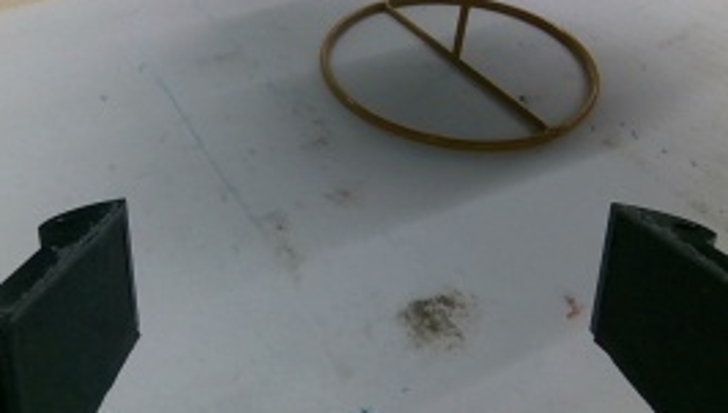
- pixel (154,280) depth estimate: 23.9 centimeters
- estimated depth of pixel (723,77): 36.6 centimeters
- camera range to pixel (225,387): 20.9 centimeters
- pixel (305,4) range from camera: 40.7 centimeters
